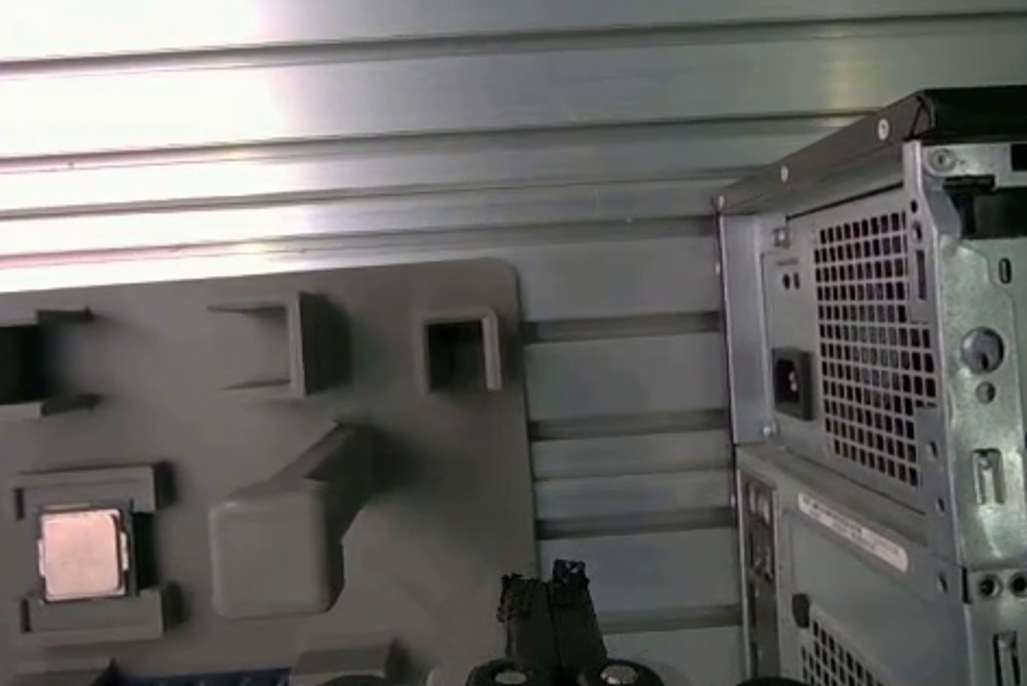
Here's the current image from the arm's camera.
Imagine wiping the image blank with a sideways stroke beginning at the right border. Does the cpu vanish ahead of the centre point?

no

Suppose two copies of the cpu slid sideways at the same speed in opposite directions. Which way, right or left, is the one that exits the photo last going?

right

